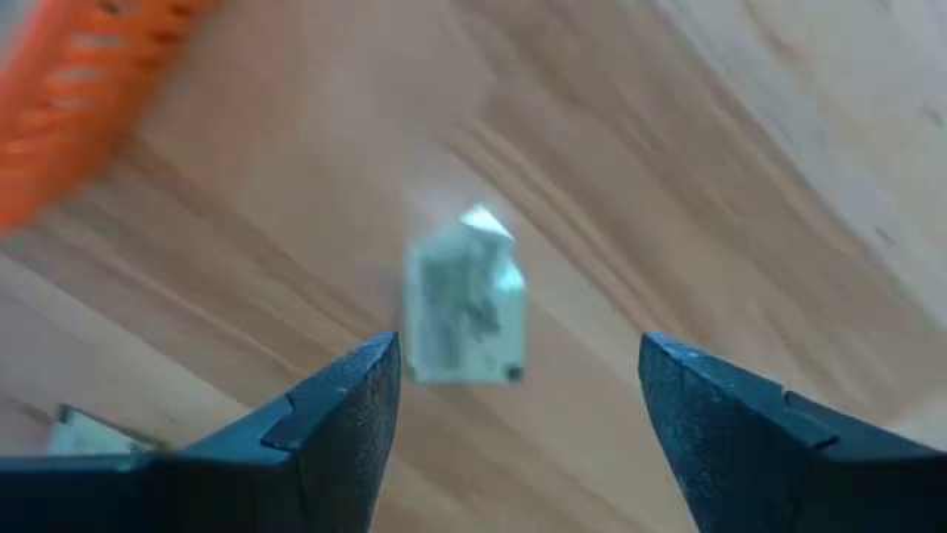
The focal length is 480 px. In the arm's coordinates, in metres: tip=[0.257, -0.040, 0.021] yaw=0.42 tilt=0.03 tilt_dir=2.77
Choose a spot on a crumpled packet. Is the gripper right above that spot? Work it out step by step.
Crumpled packet: at (466, 302)
Spot straight below the gripper: (520, 292)
Error right in the image ≈ -0.016 m
Error up in the image ≈ -0.003 m
Image right, in the arm's axes = (cos(yaw), sin(yaw)) = (cos(0.42), sin(0.42)) = (0.913, 0.408)
Image up, in the arm's axes = (-sin(yaw), cos(yaw)) = (-0.408, 0.913)
Move = error right * image right + error up * image up = -0.016 * (0.913, 0.408) + (-0.003) * (-0.408, 0.913) = (-0.013, -0.009) m
New position = tip + move = (0.257, -0.040) + (-0.013, -0.009) = (0.244, -0.049) m
Length of the move = sqrt((-0.013)^2 + (-0.009)^2) = 0.016 m
Lined up (within 0.02 m)? 0.016 < 0.02, so yes
